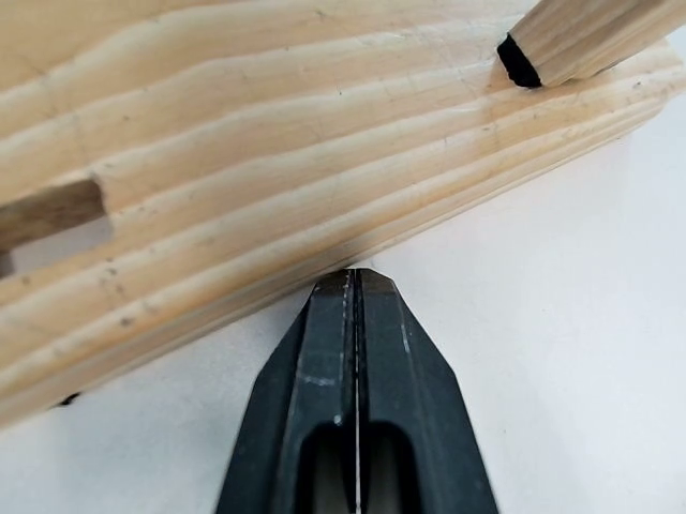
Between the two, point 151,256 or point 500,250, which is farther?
point 500,250

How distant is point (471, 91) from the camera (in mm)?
95

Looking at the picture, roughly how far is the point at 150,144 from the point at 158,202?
0.013 m

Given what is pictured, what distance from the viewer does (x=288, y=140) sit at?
0.256 feet

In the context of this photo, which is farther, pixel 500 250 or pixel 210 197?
pixel 500 250

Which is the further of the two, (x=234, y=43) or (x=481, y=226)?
(x=481, y=226)

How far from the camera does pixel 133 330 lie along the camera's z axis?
6.7 centimetres

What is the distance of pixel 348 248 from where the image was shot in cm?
8.6

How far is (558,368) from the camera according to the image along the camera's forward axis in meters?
0.103

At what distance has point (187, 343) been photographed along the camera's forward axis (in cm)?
8.4

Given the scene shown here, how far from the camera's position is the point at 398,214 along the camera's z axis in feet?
0.278

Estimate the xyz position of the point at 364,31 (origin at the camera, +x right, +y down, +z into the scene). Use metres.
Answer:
(0.004, -0.064, 0.088)

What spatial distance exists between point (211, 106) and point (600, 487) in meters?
0.147

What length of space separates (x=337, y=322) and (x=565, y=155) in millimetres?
102

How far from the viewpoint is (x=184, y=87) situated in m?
0.074

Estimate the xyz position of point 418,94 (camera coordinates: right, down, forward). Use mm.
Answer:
(19, -48, 90)

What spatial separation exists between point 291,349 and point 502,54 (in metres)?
0.105

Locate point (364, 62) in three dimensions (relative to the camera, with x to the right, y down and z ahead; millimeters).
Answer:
(4, -55, 86)

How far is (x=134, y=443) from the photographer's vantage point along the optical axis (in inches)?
3.11

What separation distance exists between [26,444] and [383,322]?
0.290 feet

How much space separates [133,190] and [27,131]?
0.025 meters
